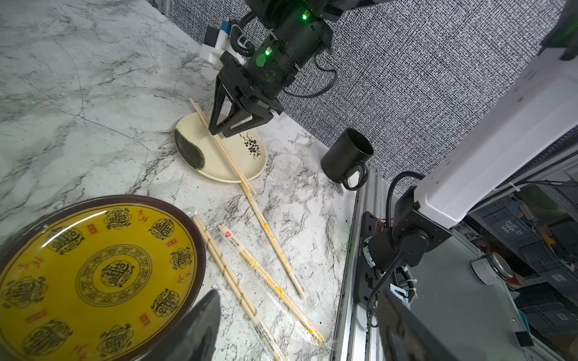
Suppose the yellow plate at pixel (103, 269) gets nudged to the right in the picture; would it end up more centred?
Yes
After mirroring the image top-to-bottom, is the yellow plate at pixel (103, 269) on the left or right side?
Left
